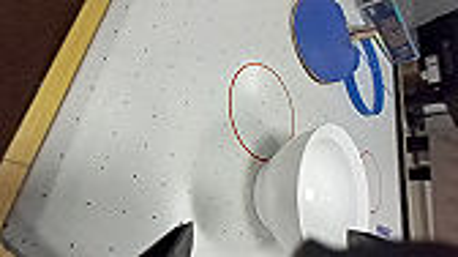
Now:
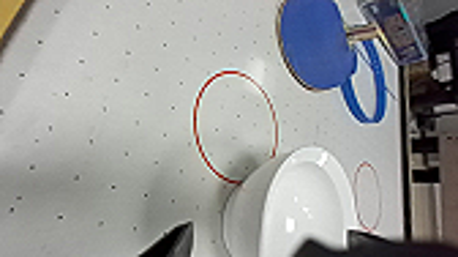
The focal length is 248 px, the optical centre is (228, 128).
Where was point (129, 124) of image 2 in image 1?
[181, 103]
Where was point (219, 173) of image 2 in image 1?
[250, 151]
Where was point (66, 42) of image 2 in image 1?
[134, 32]
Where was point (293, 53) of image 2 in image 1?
[305, 49]
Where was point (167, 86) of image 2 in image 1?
[208, 73]
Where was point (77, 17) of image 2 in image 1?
[141, 12]
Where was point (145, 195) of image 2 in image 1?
[194, 163]
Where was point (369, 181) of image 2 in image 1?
[370, 167]
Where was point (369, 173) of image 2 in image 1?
[370, 161]
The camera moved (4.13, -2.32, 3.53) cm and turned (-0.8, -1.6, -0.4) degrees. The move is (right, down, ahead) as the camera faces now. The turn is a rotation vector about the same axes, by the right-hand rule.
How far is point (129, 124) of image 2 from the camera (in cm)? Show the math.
Same point in image 1: (181, 103)
Lens distortion: small
With the camera's turn undone = (181, 103) rotated by (0.8, 1.6, 0.4) degrees = (188, 99)
Parallax in x = 188 - 129 = 59 px
Pixels from centre = 188 - 228 = -40 px
Depth = (focal length * move right - pixels from centre * move ahead) / parallax = (248 * 4.13 - (-40) * 3.53) / 59 = (1024.24 - (-141.2)) / 59 = 1165.44 / 59 = 19.8 cm
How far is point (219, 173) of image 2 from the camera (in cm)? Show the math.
Same point in image 1: (250, 151)
Lens distortion: small
With the camera's turn undone = (250, 151) rotated by (0.8, 1.6, 0.4) degrees = (257, 148)
Parallax in x = 257 - 219 = 38 px
Pixels from centre = 257 - 228 = 29 px
Depth = (focal length * move right - pixels from centre * move ahead) / parallax = (248 * 4.13 - 29 * 3.53) / 38 = (1024.24 - 102.37) / 38 = 921.87 / 38 = 24.3 cm
